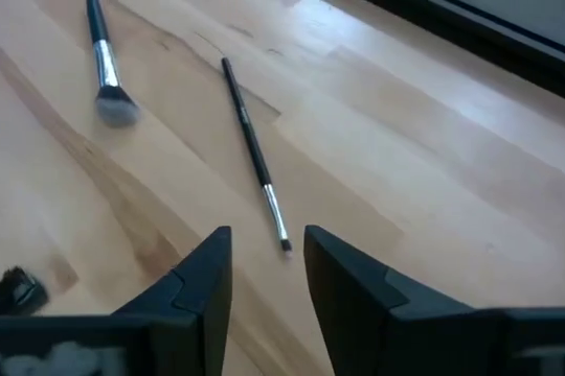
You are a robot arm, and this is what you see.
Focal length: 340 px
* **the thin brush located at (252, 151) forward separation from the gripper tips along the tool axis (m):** 0.096
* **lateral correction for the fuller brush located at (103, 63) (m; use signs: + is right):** -0.105
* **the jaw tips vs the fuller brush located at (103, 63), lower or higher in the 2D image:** lower
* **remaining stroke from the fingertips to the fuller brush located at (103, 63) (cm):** 15.0
